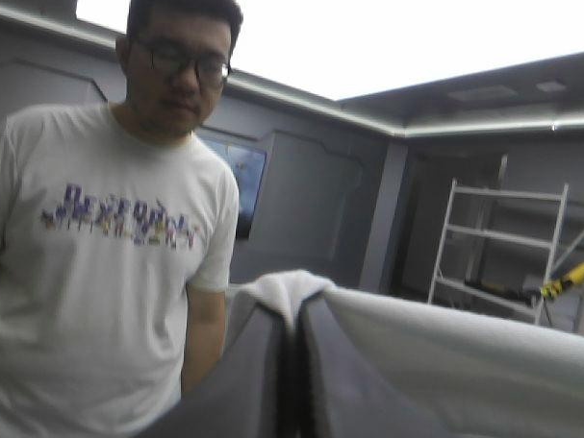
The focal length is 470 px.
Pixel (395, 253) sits 520 cm from the camera.
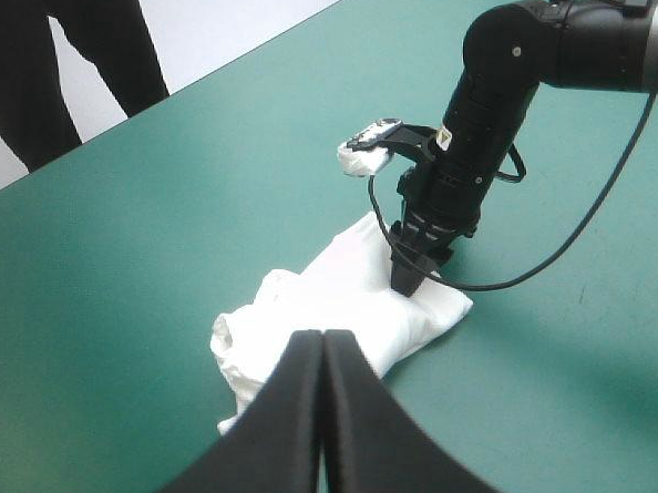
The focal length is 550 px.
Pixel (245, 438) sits 8 cm from the camera.
